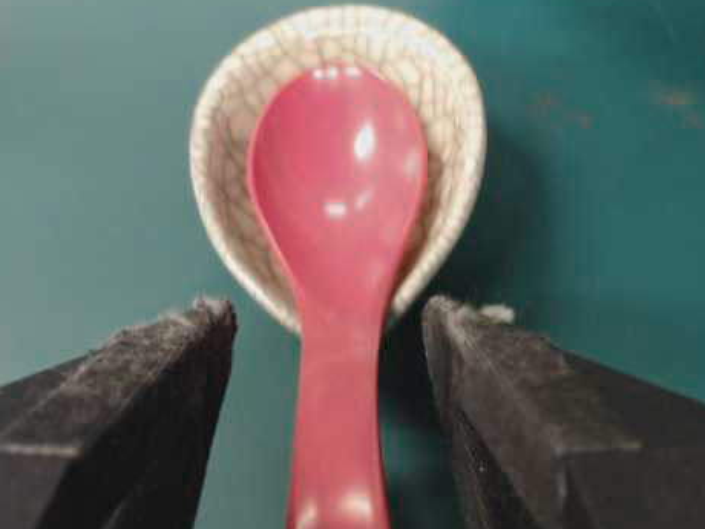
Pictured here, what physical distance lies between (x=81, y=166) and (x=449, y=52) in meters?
0.098

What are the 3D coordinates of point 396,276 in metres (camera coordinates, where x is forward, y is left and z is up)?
(0.194, -0.008, -0.002)

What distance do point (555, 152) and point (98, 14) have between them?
13.9 centimetres

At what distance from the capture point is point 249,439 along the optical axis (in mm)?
203

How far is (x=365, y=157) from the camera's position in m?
0.218

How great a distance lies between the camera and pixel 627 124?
244 millimetres

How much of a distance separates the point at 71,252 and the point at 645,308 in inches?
5.21

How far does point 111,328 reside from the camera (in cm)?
22.2

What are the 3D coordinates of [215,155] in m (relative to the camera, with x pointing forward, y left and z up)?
(0.218, 0.030, 0.024)

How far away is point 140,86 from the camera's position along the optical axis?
0.882ft

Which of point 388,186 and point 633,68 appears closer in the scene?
point 388,186

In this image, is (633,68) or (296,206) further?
(633,68)

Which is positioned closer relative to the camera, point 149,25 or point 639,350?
point 639,350

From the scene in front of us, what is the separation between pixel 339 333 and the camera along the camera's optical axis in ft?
0.588

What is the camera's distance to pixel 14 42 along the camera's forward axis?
0.285 meters

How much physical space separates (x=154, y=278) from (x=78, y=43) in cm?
8.9

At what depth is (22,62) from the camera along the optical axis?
0.916ft

